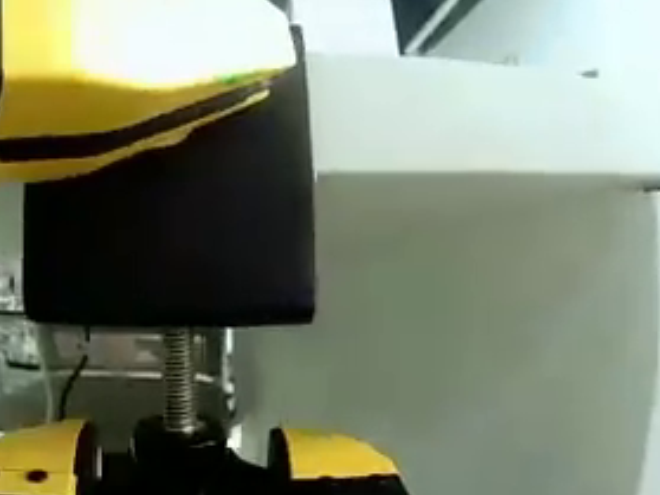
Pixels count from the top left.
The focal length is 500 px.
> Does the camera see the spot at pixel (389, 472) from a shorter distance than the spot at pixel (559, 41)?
yes
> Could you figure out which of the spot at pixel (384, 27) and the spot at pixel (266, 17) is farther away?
the spot at pixel (384, 27)
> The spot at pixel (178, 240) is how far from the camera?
approximately 0.076 metres
